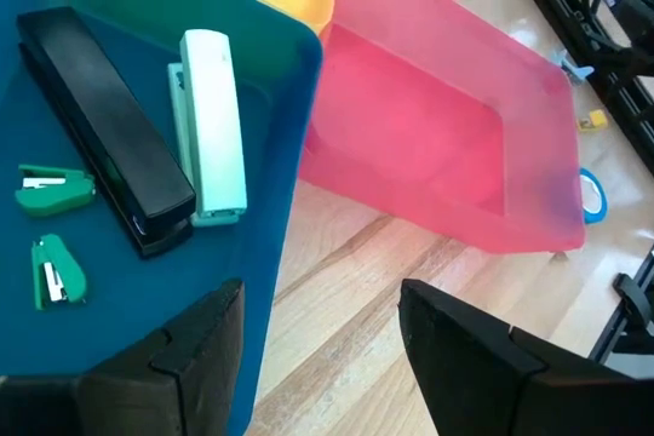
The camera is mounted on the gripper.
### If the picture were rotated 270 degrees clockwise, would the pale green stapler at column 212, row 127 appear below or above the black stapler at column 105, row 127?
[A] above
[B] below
[A]

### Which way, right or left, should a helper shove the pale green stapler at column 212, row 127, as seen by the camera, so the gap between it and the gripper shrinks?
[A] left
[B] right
[B]

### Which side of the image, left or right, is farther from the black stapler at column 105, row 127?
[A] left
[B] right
[B]

